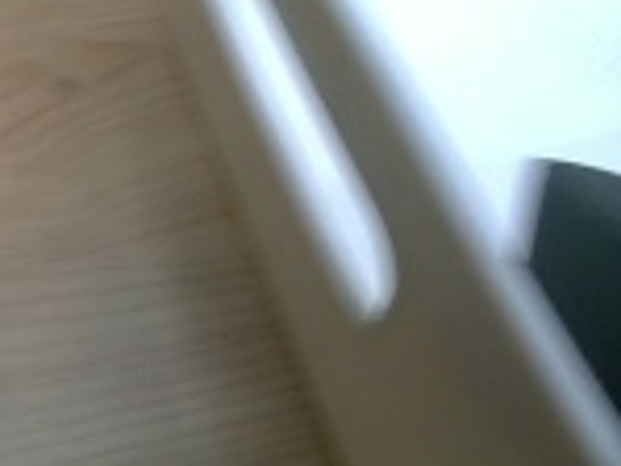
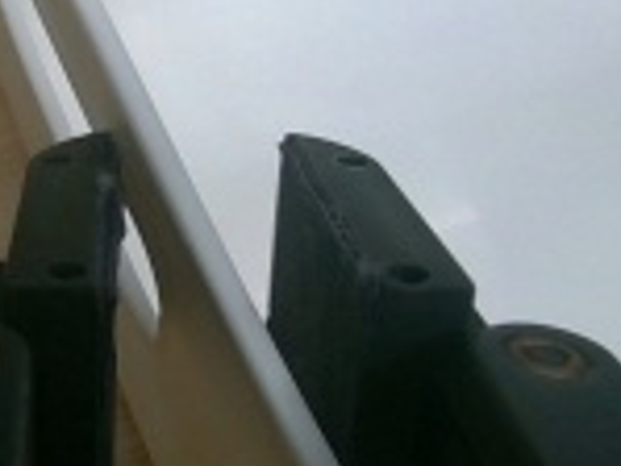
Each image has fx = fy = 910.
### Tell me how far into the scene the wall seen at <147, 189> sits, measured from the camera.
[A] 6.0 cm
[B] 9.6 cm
[B]

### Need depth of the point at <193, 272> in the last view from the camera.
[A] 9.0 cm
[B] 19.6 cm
[A]

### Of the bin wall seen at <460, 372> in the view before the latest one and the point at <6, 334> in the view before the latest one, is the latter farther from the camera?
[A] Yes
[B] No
[A]

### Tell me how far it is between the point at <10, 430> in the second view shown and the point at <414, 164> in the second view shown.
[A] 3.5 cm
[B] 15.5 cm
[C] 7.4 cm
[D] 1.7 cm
[B]

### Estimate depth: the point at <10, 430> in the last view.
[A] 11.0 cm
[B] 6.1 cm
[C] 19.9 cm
[B]

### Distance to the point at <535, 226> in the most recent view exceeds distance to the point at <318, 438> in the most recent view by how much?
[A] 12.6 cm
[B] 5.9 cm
[A]

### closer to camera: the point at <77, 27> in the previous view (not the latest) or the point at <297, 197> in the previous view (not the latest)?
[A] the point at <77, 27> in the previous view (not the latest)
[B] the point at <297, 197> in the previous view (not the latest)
[B]

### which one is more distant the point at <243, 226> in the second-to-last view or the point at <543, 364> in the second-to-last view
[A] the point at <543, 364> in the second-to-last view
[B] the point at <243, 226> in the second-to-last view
[B]

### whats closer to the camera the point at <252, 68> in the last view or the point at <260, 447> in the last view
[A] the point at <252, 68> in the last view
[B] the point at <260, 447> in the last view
[B]

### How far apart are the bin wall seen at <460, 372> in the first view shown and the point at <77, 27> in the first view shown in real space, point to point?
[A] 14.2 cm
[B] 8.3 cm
[A]

